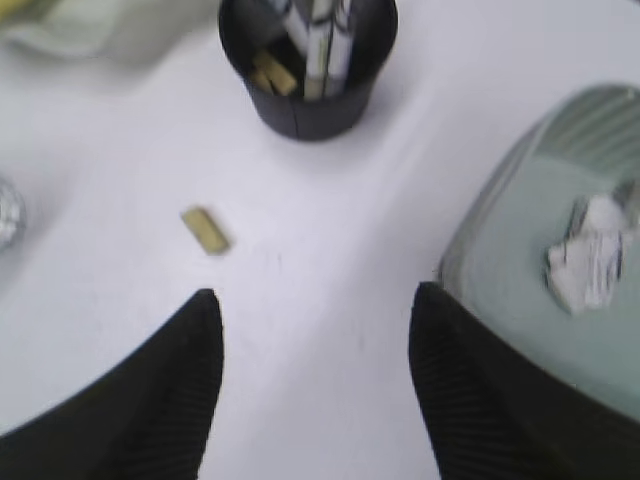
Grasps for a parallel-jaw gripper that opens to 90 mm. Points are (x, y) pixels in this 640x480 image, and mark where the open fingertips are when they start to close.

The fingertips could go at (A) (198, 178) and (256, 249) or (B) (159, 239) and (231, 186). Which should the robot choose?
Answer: B

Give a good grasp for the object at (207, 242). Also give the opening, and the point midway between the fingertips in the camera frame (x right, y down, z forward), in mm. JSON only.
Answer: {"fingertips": [[185, 246], [230, 213]], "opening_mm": 34, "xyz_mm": [-71, 5, 308]}

